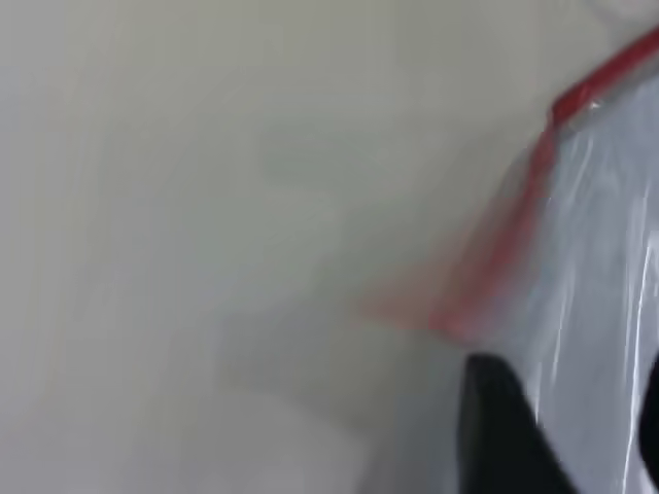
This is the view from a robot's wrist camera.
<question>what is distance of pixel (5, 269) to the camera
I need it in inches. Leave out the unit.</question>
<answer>9.5</answer>
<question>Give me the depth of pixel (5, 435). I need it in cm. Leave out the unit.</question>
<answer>22.1</answer>
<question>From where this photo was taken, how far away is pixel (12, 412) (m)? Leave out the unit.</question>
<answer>0.223</answer>
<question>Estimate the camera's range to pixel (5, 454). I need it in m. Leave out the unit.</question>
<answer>0.219</answer>
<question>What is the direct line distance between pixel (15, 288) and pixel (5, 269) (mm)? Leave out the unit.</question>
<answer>9</answer>
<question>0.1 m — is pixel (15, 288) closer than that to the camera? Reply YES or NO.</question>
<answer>NO</answer>
